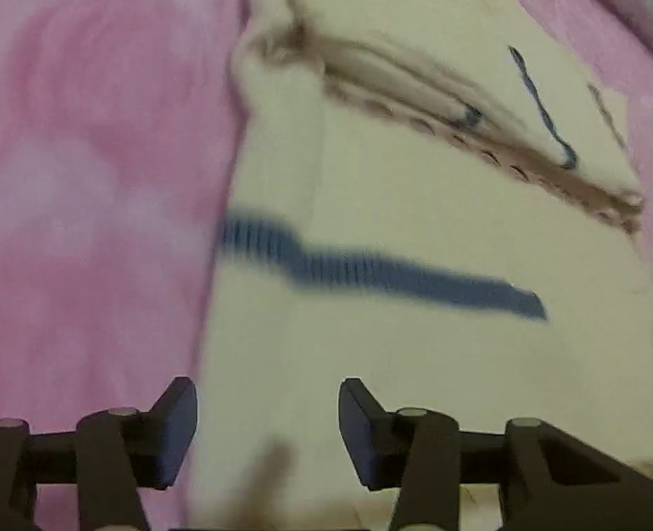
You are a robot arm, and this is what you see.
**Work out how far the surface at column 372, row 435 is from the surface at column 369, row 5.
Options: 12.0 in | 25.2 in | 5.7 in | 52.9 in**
12.0 in

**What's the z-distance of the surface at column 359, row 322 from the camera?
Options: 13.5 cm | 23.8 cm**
23.8 cm

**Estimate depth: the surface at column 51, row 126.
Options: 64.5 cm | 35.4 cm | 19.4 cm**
19.4 cm

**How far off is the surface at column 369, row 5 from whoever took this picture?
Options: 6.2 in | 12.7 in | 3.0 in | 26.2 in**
12.7 in

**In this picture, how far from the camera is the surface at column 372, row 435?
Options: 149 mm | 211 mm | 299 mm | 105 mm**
105 mm

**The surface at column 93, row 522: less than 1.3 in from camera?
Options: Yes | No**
No

